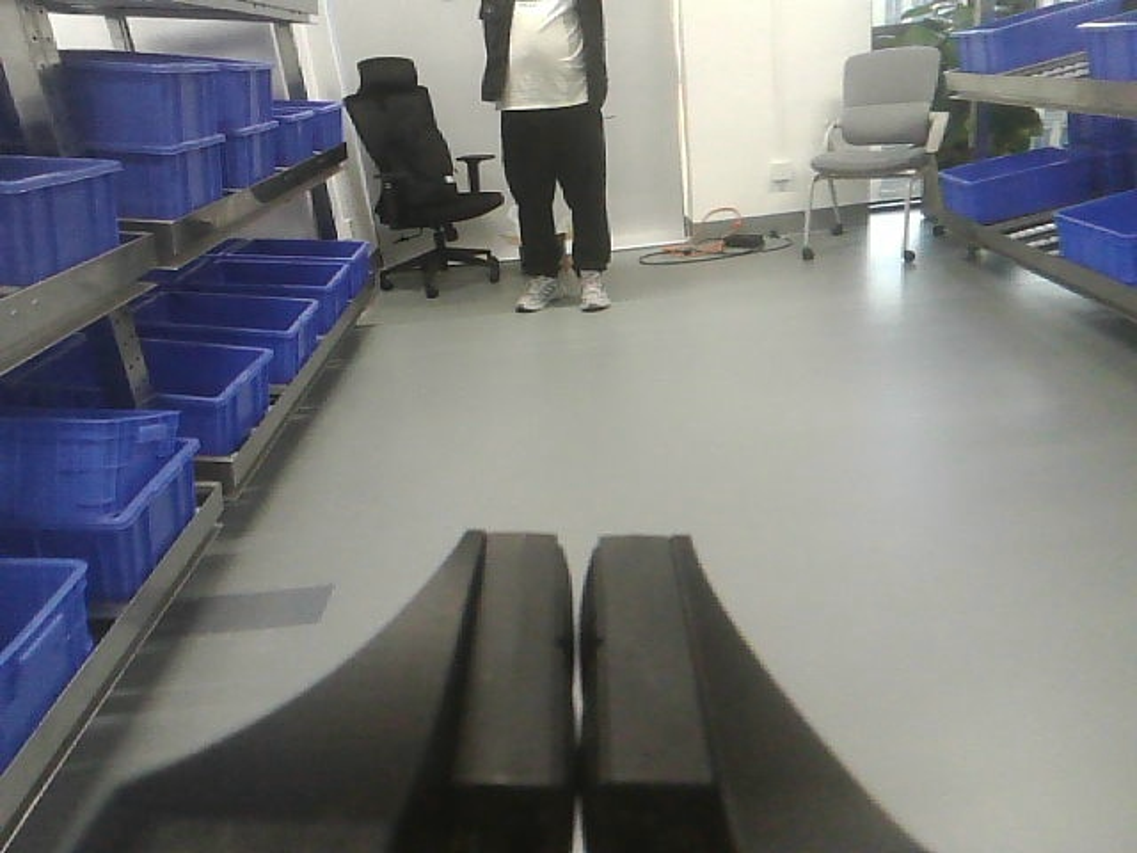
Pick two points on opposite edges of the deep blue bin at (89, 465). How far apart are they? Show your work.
True span ~ 17.7 cm
Opposite edges: (89, 411), (89, 518)
Span in the image = 518 - 411 = 107 px
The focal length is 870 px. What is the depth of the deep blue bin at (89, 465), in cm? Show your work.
Distance from the camera = focal length * true span / span in the image = 870 * 17.7 / 107 = 143.9 cm
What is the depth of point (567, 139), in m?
3.365
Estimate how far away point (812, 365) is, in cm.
270.1
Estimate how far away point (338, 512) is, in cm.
215.0
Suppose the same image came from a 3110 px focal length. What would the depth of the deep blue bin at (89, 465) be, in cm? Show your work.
Distance from the camera = focal length * true span / span in the image = 3110 * 17.7 / 107 = 514.5 cm
